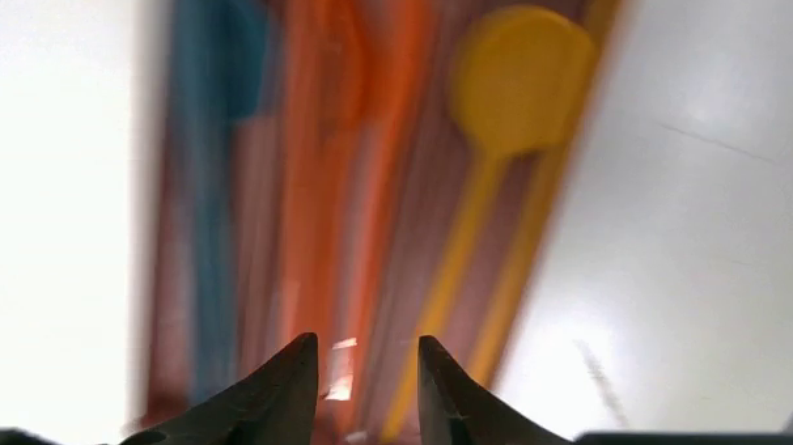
**Is the yellow spoon @ 524,62 left or right of the robot hand? Tell me briefly.**
Easy: right.

**What forward distance along the gripper's axis separates the fingertips from the yellow spoon @ 524,62? (Unit: centimetres) Tell me briefly.**
7.0 cm in the pointing direction.

